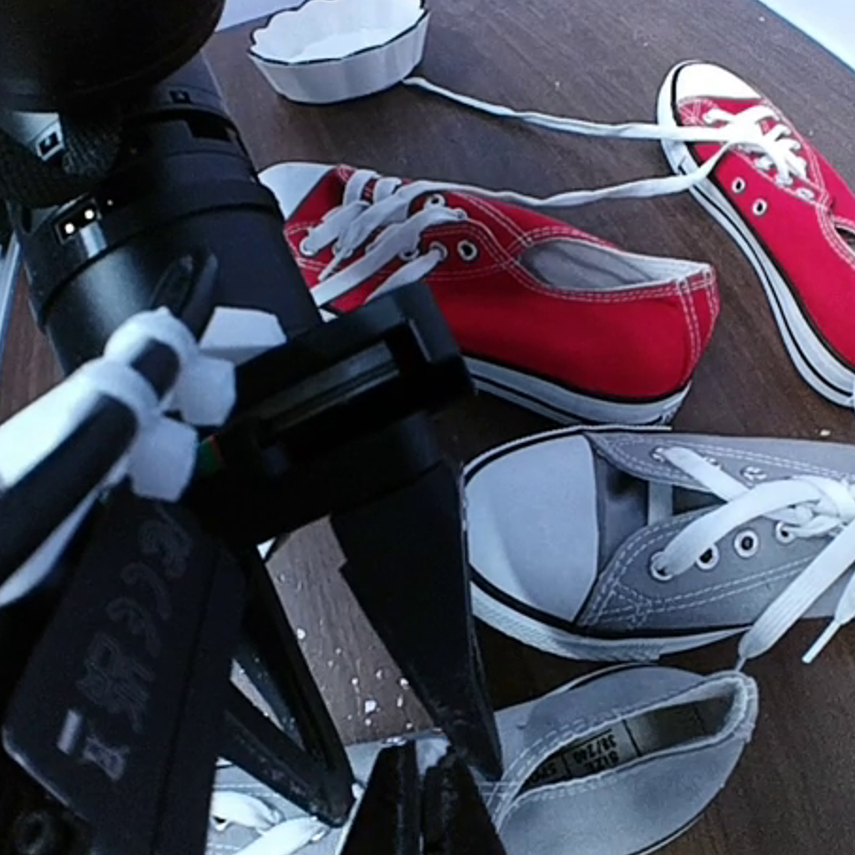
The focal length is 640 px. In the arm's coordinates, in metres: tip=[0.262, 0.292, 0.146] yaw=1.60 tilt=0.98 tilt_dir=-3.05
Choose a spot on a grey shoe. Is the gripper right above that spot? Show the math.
Grey shoe: at (618, 756)
Where the gripper would land: (460, 783)
Error right in the image ≈ 0.049 m
Error up in the image ≈ 0.004 m
Image right, in the arm's axes = (cos(yaw), sin(yaw)) = (cos(1.60), sin(1.60)) = (-0.029, 1.000)
Image up, in the arm's axes = (-sin(yaw), cos(yaw)) = (-1.000, -0.029)
Move = error right × image right + error up × image up = 0.049 × (-0.029, 1.000) + 0.004 × (-1.000, -0.029) = (-0.005, 0.049) m
Goal = tip + move = (0.262, 0.292) + (-0.005, 0.049) = (0.257, 0.341) m
Length of the move = √((-0.005)² + 0.049²) = 0.049 m
Lined up (within 0.02 m)? 0.049 ≥ 0.02, so no
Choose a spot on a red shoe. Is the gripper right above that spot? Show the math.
Red shoe: at (580, 330)
Where the gripper would land: (460, 783)
Error right in the image ≈ 0.056 m
Error up in the image ≈ 0.159 m
Image right, in the arm's axes = (cos(yaw), sin(yaw)) = (cos(1.60), sin(1.60)) = (-0.029, 1.000)
Image up, in the arm's axes = (-sin(yaw), cos(yaw)) = (-1.000, -0.029)
Move = error right × image right + error up × image up = 0.056 × (-0.029, 1.000) + 0.159 × (-1.000, -0.029) = (-0.161, 0.051) m
Goal = tip + move = (0.262, 0.292) + (-0.161, 0.051) = (0.101, 0.343) m
Length of the move = √((-0.161)² + 0.051²) = 0.169 m
Lined up (within 0.02 m)? 0.169 ≥ 0.02, so no
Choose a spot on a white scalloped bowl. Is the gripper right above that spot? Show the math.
White scalloped bowl: at (362, 57)
Where the gripper would land: (460, 783)
Error right in the image ≈ -0.043 m
Error up in the image ≈ 0.417 m
Image right, in the arm's axes = (cos(yaw), sin(yaw)) = (cos(1.60), sin(1.60)) = (-0.029, 1.000)
Image up, in the arm's axes = (-sin(yaw), cos(yaw)) = (-1.000, -0.029)
Move = error right × image right + error up × image up = -0.043 × (-0.029, 1.000) + 0.417 × (-1.000, -0.029) = (-0.416, -0.055) m
Goal = tip + move = (0.262, 0.292) + (-0.416, -0.055) = (-0.154, 0.237) m
Length of the move = √((-0.416)² + (-0.055)²) = 0.420 m
Lined up (within 0.02 m)? 0.420 ≥ 0.02, so no
